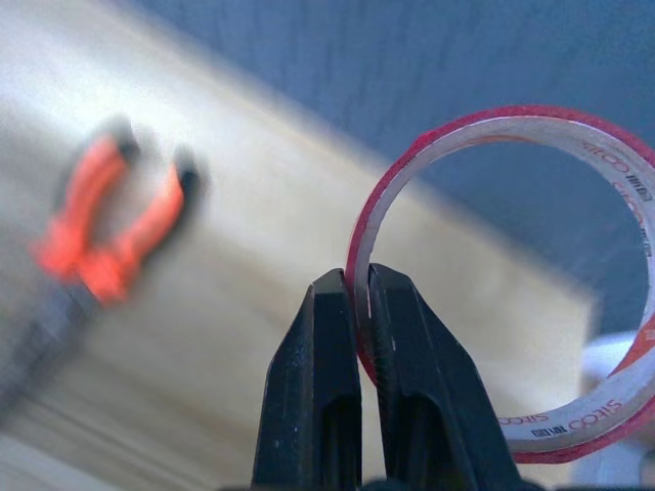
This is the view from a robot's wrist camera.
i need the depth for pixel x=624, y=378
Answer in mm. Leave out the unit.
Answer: 91
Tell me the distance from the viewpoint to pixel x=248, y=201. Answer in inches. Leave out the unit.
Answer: 9.8
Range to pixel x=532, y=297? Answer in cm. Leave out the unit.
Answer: 29.5
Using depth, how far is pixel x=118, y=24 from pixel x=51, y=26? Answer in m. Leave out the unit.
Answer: 0.038
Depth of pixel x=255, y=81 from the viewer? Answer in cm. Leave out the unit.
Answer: 26.3
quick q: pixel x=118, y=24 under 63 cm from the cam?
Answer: yes
